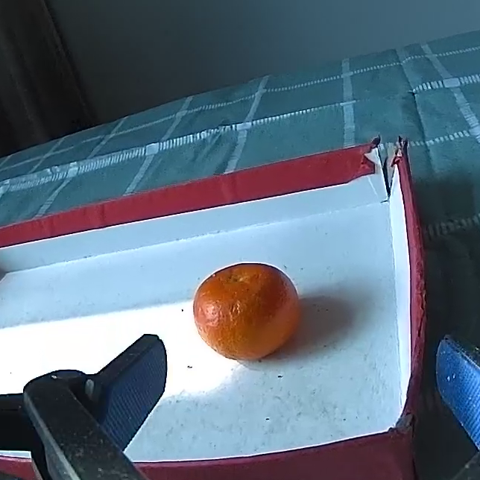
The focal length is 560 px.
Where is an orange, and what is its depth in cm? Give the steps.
Position in the image: (248, 307)
Opposite edges: (193, 311), (300, 311)
Size in the image = 300 - 193 = 107 px
True size ≈ 4.4 cm
Depth = focal length * true size / size in the image = 560 * 4.4 / 107 = 23.0 cm
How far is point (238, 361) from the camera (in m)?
0.235
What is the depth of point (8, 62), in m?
1.137
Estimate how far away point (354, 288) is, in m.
0.256
